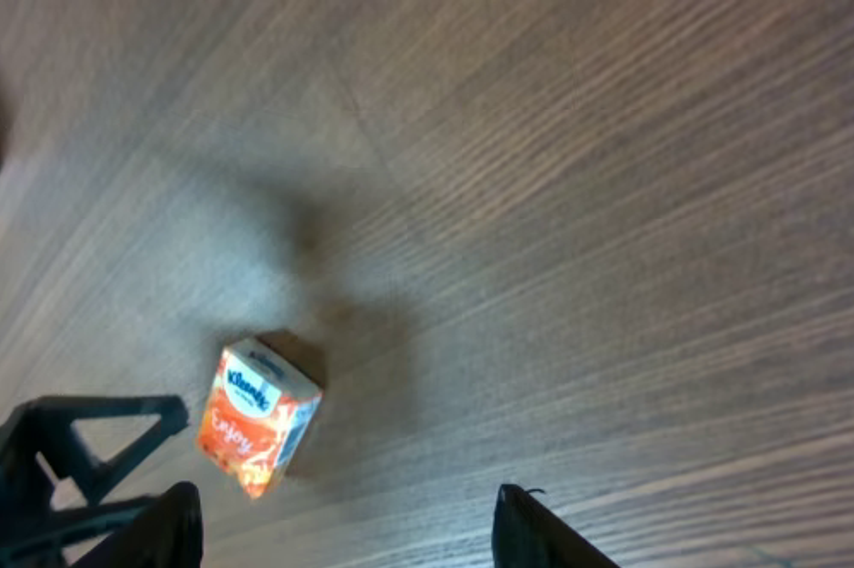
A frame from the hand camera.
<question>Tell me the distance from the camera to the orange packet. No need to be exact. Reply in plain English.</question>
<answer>The depth of the orange packet is 28 cm.</answer>
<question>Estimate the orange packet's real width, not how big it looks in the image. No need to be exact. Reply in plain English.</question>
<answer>The real width of the orange packet is roughly 5 cm.</answer>
